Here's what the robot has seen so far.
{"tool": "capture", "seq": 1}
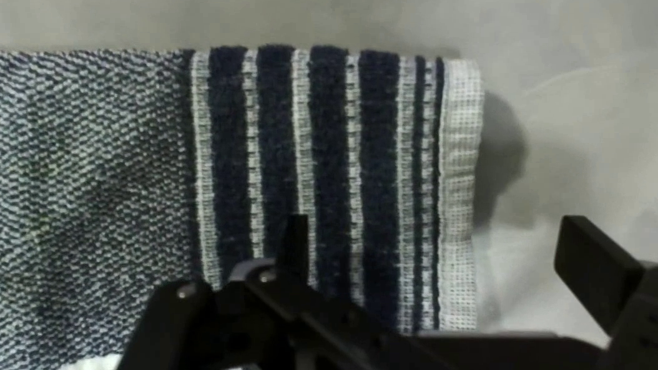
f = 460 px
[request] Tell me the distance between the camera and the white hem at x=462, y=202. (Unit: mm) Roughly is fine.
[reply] 168mm
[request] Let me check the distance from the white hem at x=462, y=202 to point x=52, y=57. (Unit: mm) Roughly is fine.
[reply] 169mm
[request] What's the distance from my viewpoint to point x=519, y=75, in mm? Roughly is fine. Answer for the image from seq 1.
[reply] 188mm
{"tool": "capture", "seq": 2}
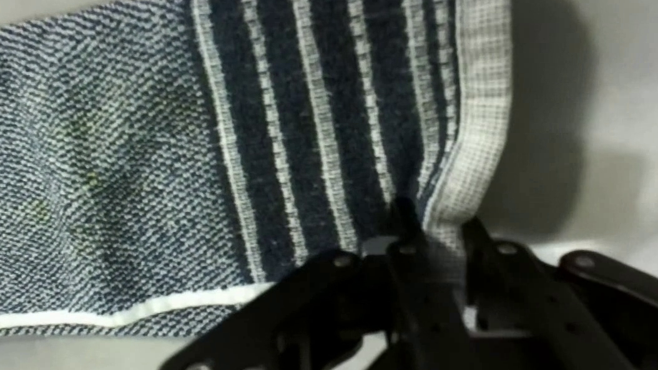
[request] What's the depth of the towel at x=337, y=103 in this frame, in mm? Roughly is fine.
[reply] 159mm
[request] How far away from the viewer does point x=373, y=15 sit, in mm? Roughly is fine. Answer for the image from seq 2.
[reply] 145mm
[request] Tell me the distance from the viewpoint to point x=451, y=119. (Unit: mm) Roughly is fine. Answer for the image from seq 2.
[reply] 147mm
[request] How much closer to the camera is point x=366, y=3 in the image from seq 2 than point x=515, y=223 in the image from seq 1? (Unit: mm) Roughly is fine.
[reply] 49mm
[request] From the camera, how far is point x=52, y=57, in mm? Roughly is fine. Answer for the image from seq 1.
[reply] 186mm
